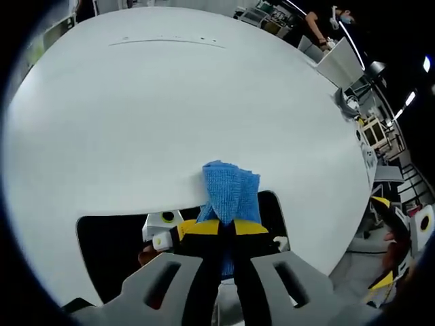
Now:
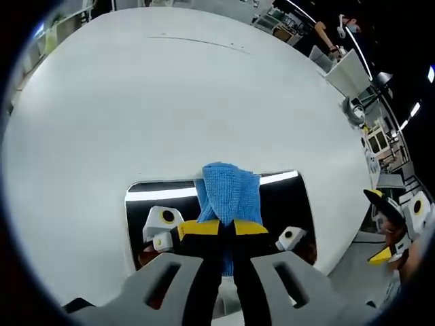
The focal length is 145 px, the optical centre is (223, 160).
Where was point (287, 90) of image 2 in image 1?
[266, 85]
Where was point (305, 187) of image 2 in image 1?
[283, 206]
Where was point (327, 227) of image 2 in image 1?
[313, 245]
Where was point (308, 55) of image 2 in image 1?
[297, 46]
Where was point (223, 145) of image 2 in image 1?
[171, 167]
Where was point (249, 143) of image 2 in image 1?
[205, 160]
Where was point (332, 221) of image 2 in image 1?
[320, 238]
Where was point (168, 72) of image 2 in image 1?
[121, 83]
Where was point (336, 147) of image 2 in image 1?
[328, 147]
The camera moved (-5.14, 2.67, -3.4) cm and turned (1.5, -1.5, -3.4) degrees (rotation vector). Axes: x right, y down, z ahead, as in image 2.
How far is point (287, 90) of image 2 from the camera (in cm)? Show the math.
In image 1: (266, 85)
Lens distortion: too large to triangulate
Estimated depth ≈ 31.5 cm
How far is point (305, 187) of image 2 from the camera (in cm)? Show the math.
In image 1: (283, 206)
Lens distortion: too large to triangulate
Estimated depth ≈ 19.9 cm
